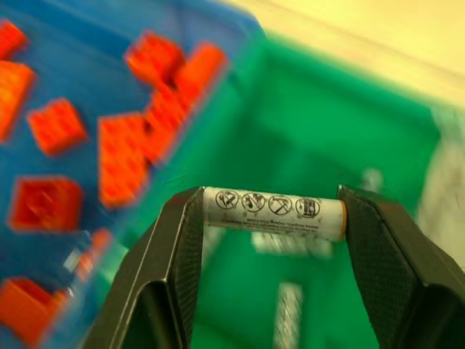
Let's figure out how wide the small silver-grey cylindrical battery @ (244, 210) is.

approximately 1.3 centimetres

